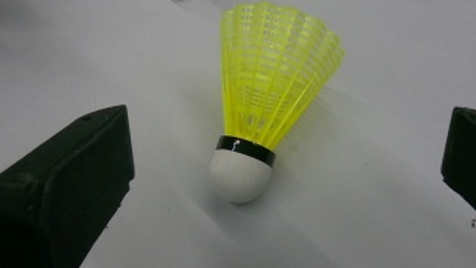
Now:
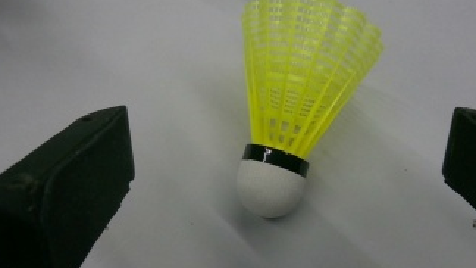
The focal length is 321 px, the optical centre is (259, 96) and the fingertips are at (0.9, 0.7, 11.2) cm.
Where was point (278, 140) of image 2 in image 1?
[247, 132]
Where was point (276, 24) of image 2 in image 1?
[247, 30]
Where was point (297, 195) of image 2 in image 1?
[263, 181]
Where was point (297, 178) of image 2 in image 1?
[263, 166]
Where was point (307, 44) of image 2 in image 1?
[273, 48]
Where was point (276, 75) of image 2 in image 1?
[246, 75]
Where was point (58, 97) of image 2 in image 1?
[52, 98]
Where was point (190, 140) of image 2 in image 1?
[170, 135]
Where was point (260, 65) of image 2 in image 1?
[233, 66]
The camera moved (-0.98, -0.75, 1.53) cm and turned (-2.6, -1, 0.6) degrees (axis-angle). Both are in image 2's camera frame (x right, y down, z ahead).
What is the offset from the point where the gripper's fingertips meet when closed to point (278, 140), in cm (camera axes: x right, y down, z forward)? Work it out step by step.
Match in image 1: (247, 132)
Lens distortion: small
Without the rotation = (247, 132) rotated by (2.6, 1, -0.6) degrees = (253, 117)
Parallax in x = 253 - 278 = -25 px
Pixels from centre = 253 - 259 = -6 px
Depth = (focal length × move right - pixels from centre × move ahead) / parallax = (321 × (-0.98) - (-6) × 1.53) / (-25) = (-314.58 - (-9.18)) / (-25) = -305.4 / (-25) = 12.2 cm
Right of the camera = (x - centre x) × depth / focal length = (278 - 259) × 12.2 / 321 = 0.7 cm
Down from the camera = (y - centre y) × depth / focal length = (140 - 96) × 12.2 / 321 = 1.7 cm
From the fingertips = (right, down, depth) - fingertips = (0.7, 1.7, 12.2) - (0.9, 0.7, 11.2) = (-0.2, 1.0, 1.0) cm
Between the fingers? maybe
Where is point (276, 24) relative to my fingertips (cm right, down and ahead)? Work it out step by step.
Match in image 1: (247, 30)
Lens distortion: small
Without the rotation = (247, 30) rotated by (2.6, 1, -0.6) degrees = (252, 15)
Parallax in x = 252 - 276 = -24 px
Pixels from centre = 252 - 259 = -7 px
Depth = (focal length × move right - pixels from centre × move ahead) / parallax = (321 × (-0.98) - (-7) × 1.53) / (-24) = (-314.58 - (-10.71)) / (-24) = -303.87 / (-24) = 12.7 cm
Right of the camera = (x - centre x) × depth / focal length = (276 - 259) × 12.7 / 321 = 0.7 cm
Down from the camera = (y - centre y) × depth / focal length = (24 - 96) × 12.7 / 321 = -2.8 cm
From the fingertips = (right, down, depth) - fingertips = (0.7, -2.8, 12.7) - (0.9, 0.7, 11.2) = (-0.2, -3.5, 1.5) cm
Between the fingers? no
